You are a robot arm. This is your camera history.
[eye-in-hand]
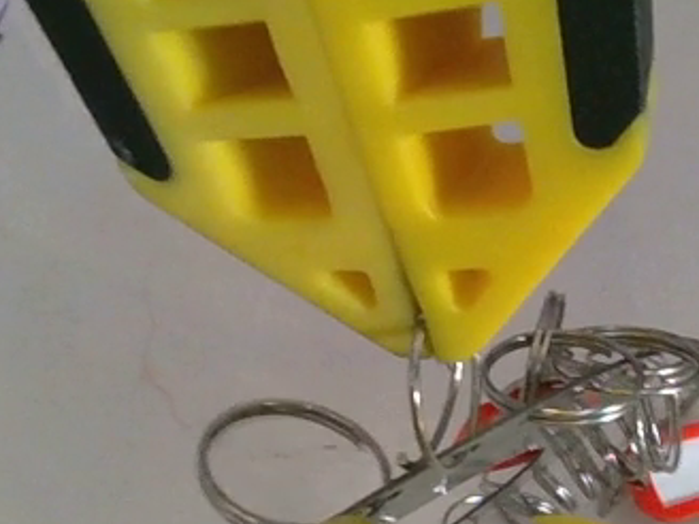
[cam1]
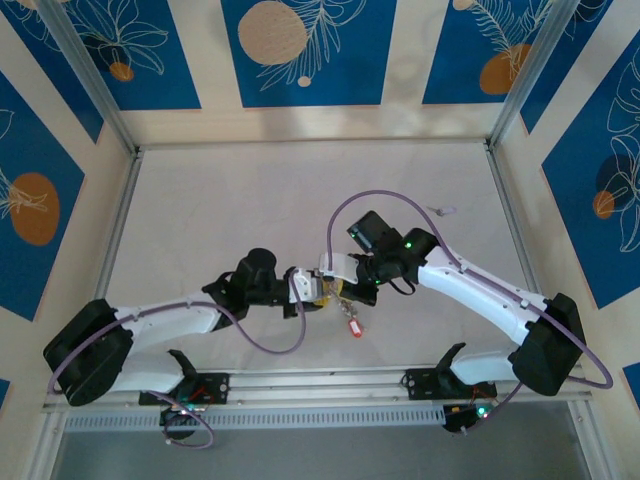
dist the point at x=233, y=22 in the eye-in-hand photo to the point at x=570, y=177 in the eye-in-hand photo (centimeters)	3.2
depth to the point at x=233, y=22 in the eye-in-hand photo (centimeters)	7.2
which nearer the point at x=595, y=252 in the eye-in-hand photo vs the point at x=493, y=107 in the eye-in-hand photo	point at x=493, y=107 in the eye-in-hand photo
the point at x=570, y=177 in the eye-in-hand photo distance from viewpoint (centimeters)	7.3
